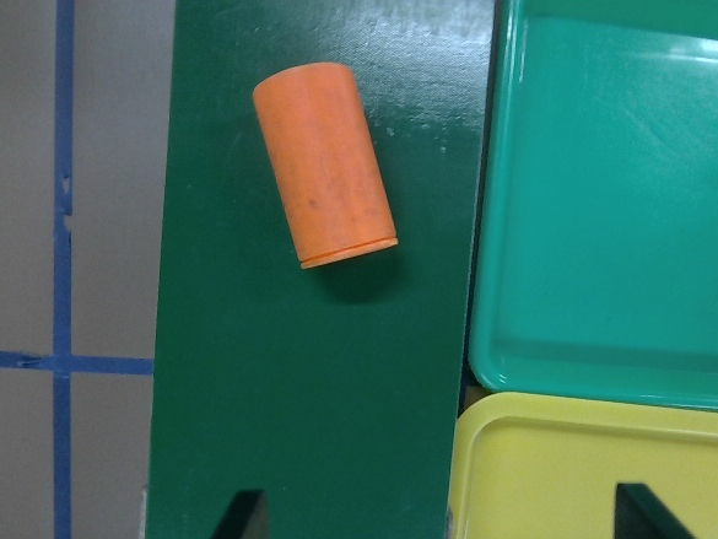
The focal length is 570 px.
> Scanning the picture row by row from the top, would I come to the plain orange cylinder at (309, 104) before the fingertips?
yes
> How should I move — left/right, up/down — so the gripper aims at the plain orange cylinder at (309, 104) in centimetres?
4.7 cm to the left; 12.7 cm up
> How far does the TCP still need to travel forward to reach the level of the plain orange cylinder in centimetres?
approximately 9.1 cm
